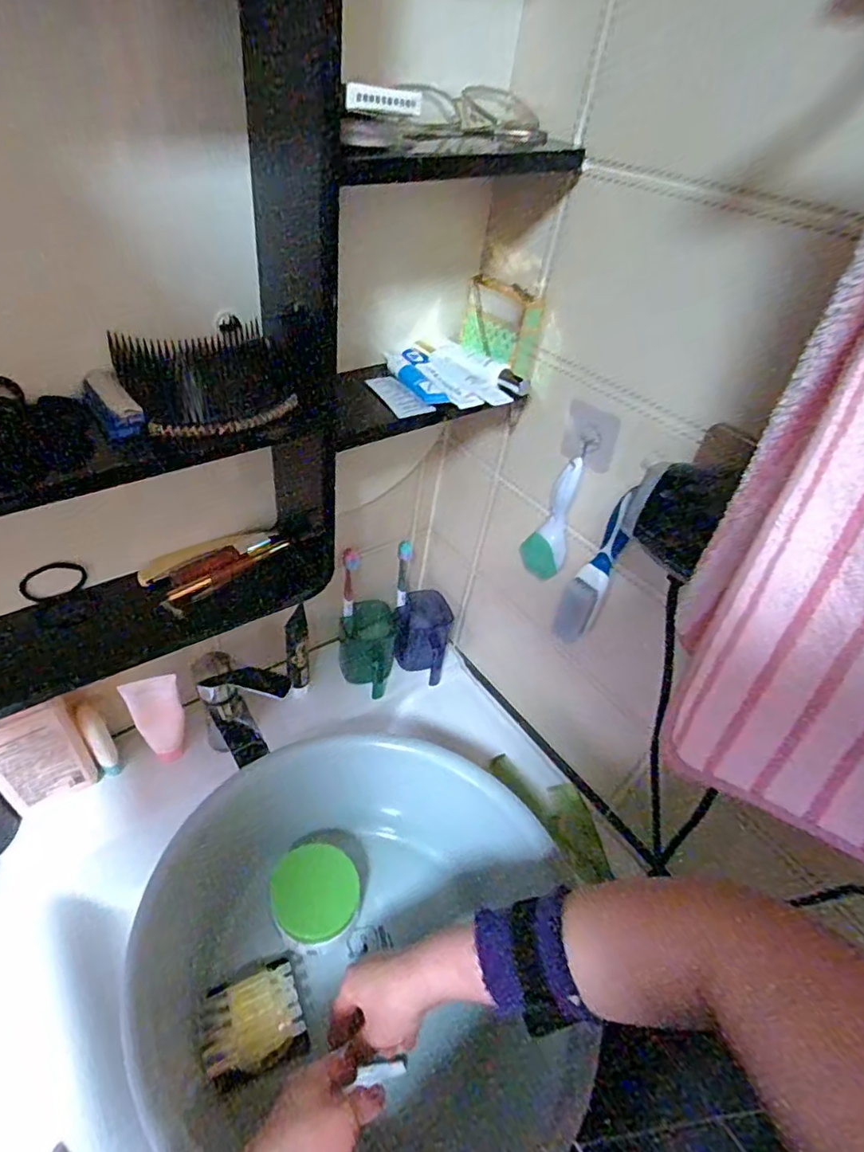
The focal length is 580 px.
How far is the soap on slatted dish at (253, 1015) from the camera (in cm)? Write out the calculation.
Endpoints: (199, 1052), (302, 1001)
True size ≈ 10.8 cm
Size in pixels = √((302 − 199)² + (1052 − 1001)²) = 115 px
Depth = focal length × true size ÷ size in pixels = 580 × 10.8 ÷ 115 = 54.5 cm
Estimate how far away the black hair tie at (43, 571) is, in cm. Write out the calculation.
Endpoints: (18, 592), (88, 573)
True size ≈ 6.9 cm
Size in pixels = √((88 − 18)² + (592 − 573)²) = 73 px
Depth = focal length × true size ÷ size in pixels = 580 × 6.9 ÷ 73 = 54.8 cm
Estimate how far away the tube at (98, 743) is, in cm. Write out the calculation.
Endpoints: (81, 702), (115, 775)
True size ≈ 9.6 cm
Size in pixels = √((115 − 81)² + (775 − 702)²) = 81 px
Depth = focal length × true size ÷ size in pixels = 580 × 9.6 ÷ 81 = 68.7 cm
